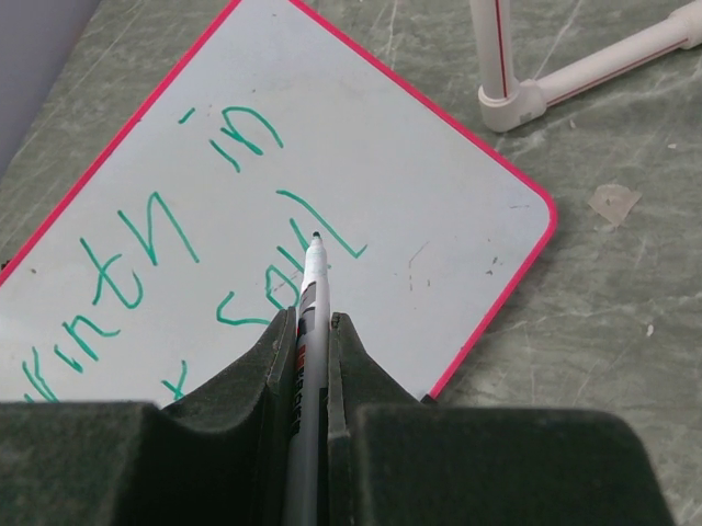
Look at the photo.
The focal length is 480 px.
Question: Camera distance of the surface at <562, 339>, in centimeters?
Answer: 36.2 centimeters

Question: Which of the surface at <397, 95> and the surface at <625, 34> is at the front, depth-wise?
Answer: the surface at <397, 95>

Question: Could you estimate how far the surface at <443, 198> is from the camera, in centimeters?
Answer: 35.8 centimeters

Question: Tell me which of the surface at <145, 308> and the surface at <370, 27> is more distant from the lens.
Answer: the surface at <370, 27>

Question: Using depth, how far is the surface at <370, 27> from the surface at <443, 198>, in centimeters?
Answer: 29.4 centimeters

